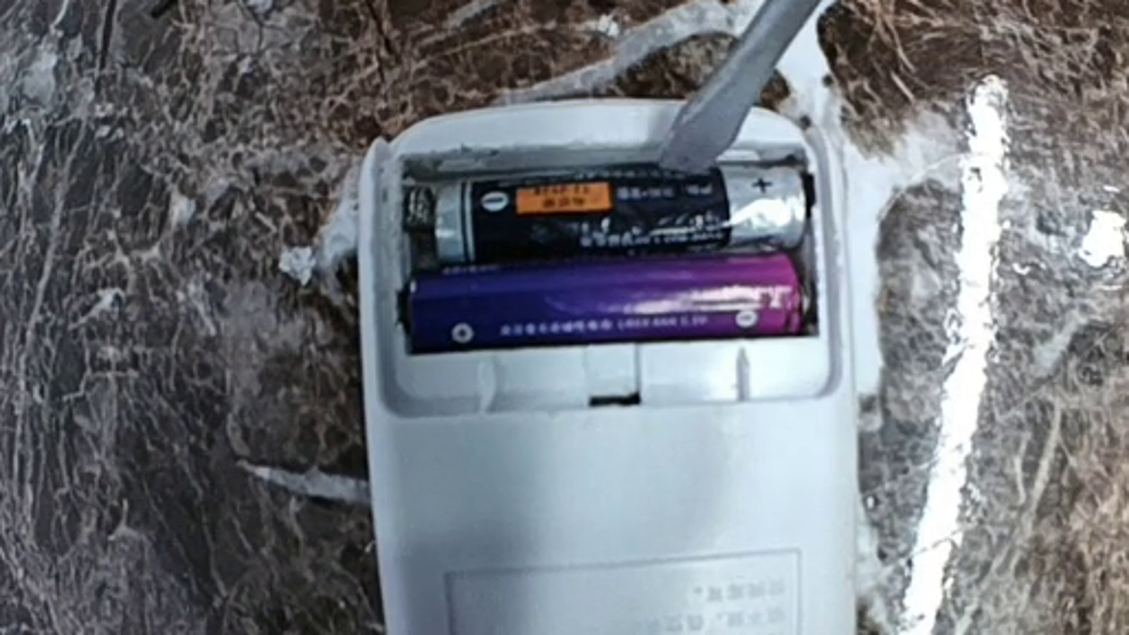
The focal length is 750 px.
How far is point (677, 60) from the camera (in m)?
0.092
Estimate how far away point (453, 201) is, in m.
0.081
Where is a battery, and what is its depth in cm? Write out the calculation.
Pixel: (587, 302)
Opposite edges: (407, 311), (800, 292)
Span in pixels = √((800 − 407)² + (311 − 292)²) = 393 px
Physical span ≈ 4.3 cm
Depth = focal length × physical span / span in pixels = 750 × 4.3 / 393 = 8.2 cm
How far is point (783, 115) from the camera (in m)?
0.091
